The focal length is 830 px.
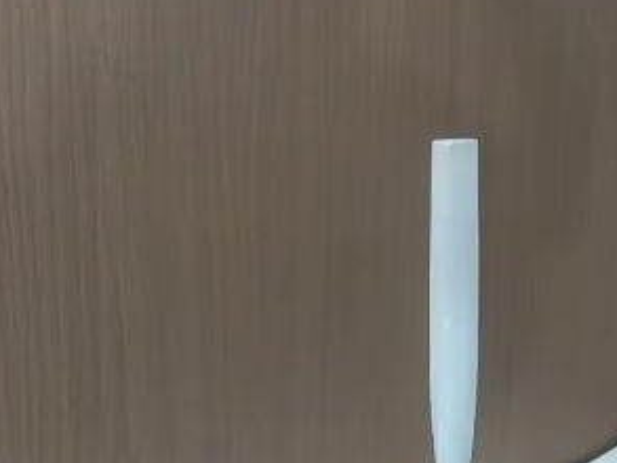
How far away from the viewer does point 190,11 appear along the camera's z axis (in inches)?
15.50

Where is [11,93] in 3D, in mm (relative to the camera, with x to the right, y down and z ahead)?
(-113, -52, 344)

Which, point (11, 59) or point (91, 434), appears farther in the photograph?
point (91, 434)

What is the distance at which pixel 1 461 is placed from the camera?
0.356 m

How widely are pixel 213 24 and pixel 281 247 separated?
0.116 metres

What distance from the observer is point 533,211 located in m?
0.612

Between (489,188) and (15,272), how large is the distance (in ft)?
1.077

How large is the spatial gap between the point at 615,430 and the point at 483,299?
0.299m

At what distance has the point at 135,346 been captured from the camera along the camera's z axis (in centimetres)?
39.4

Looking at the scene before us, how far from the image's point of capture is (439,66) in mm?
517

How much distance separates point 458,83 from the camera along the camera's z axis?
0.530 metres

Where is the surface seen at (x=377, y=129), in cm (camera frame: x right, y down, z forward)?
(4.1, -5.8, 48.5)

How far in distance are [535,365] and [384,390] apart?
0.185m

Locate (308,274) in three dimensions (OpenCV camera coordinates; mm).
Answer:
(1, 25, 463)

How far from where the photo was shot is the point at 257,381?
1.467 ft

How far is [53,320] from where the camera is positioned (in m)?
0.366

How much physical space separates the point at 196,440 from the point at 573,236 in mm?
376

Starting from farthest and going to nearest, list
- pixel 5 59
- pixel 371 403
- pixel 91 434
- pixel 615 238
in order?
pixel 615 238
pixel 371 403
pixel 91 434
pixel 5 59

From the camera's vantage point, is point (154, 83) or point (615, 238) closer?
point (154, 83)

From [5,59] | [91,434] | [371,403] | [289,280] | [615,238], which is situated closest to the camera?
[5,59]

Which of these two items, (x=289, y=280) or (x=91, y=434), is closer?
(x=91, y=434)

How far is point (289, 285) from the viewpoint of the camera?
0.454 metres
